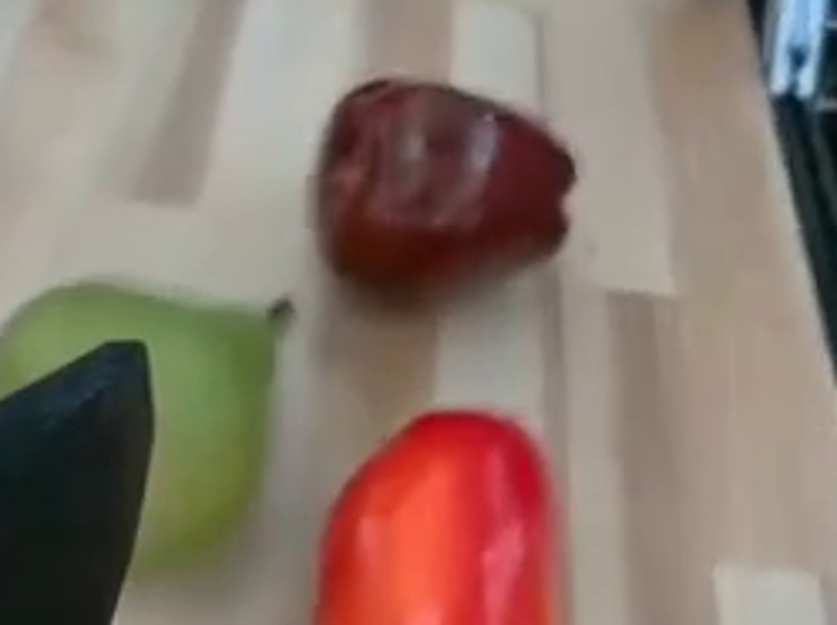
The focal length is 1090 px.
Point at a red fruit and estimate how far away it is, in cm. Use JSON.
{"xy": [442, 183], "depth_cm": 34.7}
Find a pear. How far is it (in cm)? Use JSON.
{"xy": [210, 341], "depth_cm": 29.1}
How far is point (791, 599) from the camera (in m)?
0.326
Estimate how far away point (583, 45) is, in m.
0.488
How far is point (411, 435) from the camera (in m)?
0.293
